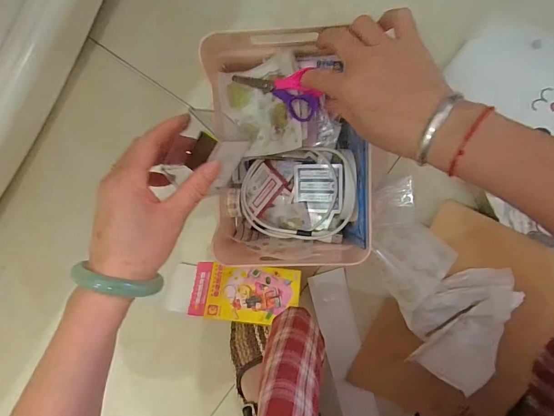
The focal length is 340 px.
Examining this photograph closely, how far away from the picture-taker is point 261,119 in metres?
0.389

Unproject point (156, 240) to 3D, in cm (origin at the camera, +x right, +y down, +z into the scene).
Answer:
(-9.1, 2.5, 25.3)

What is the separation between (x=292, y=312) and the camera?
337mm

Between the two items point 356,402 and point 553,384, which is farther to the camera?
point 356,402

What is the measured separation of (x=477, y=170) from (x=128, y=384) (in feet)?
1.705

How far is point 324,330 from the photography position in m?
0.466

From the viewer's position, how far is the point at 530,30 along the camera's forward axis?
387 millimetres

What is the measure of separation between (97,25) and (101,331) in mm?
377

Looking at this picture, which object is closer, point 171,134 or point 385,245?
point 171,134

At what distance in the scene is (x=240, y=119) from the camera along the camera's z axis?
0.391 m

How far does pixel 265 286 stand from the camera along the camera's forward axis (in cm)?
39.6

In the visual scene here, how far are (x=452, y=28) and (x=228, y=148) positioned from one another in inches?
13.23

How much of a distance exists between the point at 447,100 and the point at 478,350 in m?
0.318

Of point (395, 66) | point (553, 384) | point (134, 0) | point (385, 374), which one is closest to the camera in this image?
point (395, 66)

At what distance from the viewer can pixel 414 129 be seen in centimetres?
25.2

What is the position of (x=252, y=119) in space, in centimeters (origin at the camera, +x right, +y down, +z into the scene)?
(-2.9, -10.3, 39.2)

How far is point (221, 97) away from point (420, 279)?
0.323 meters

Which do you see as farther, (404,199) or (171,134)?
(404,199)

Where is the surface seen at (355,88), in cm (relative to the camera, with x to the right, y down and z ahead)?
(6.3, -9.5, 26.7)

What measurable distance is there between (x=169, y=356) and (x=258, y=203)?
26.3 cm

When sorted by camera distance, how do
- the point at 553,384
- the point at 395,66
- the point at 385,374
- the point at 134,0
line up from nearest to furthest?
the point at 395,66, the point at 553,384, the point at 134,0, the point at 385,374

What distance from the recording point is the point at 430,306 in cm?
42.0

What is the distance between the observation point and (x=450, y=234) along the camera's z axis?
42.6 cm
